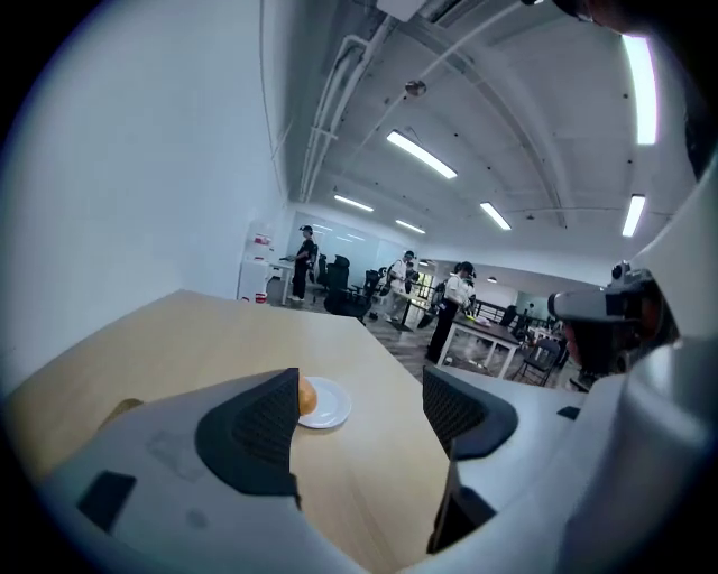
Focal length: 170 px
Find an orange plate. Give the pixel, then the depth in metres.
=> I don't see an orange plate.
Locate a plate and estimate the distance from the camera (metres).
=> (329, 408), 0.30 m
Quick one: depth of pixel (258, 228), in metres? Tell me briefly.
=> About 1.64 m.
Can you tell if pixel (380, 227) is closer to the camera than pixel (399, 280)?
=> No.
